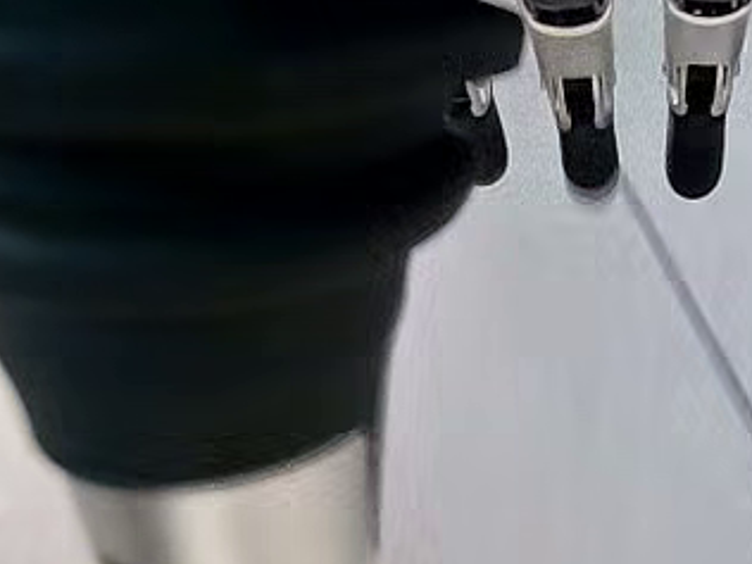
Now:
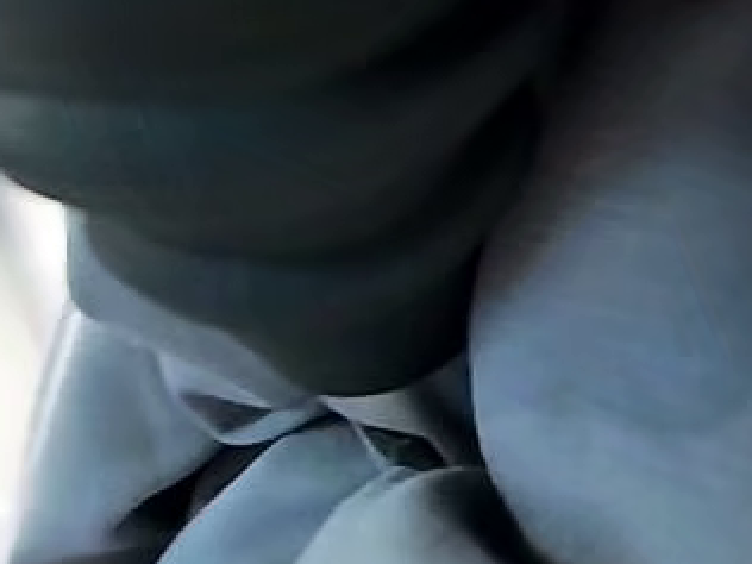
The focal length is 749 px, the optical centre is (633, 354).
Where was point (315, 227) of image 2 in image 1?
moved
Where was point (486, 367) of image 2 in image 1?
out of view
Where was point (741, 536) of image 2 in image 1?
out of view
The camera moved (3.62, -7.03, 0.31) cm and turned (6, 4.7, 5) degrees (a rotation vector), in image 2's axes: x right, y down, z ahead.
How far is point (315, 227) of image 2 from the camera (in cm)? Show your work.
In image 1: it moved, so can't triangulate
Depth ≈ 6.3 cm
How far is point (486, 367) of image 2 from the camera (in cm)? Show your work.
In image 1: out of view, so can't triangulate
Depth ≈ 6.9 cm
